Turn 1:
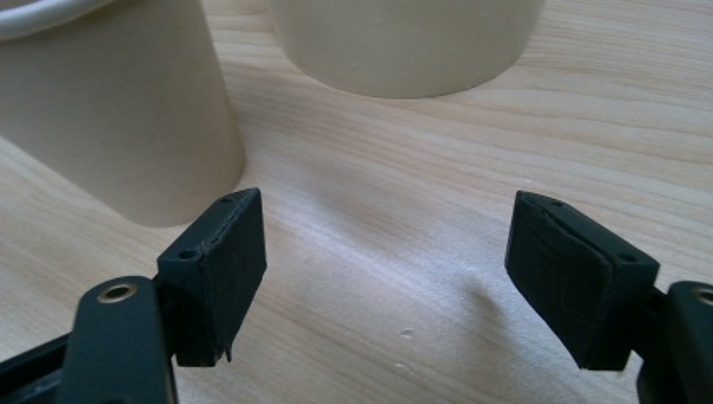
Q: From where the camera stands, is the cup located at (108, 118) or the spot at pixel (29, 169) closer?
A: the cup located at (108, 118)
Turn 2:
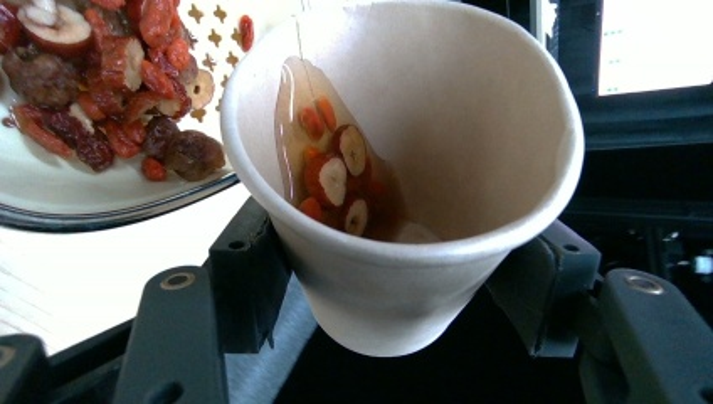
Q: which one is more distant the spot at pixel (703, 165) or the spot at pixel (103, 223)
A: the spot at pixel (703, 165)
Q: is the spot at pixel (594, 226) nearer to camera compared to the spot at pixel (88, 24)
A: no
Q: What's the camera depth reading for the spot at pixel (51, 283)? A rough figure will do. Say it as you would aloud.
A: nineteen centimetres
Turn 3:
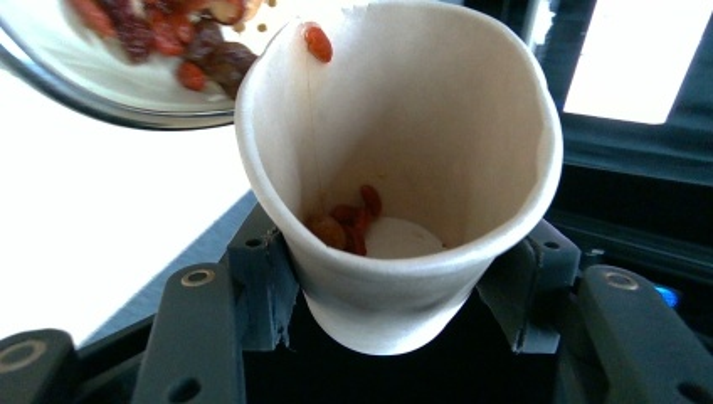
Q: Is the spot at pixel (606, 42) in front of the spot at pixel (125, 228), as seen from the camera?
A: no
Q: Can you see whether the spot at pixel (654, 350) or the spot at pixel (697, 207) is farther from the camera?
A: the spot at pixel (697, 207)
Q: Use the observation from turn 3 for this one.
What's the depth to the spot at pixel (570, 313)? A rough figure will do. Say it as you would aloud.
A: seven centimetres
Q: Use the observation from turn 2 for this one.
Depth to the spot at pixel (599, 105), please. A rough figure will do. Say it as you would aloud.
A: one hundred sixty-two centimetres
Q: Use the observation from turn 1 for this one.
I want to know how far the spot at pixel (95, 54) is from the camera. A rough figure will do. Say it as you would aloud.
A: seven centimetres
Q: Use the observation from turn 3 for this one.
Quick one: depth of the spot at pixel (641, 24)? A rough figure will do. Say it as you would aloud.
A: one hundred thirty-eight centimetres
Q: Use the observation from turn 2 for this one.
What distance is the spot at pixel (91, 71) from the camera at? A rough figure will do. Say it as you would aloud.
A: eleven centimetres
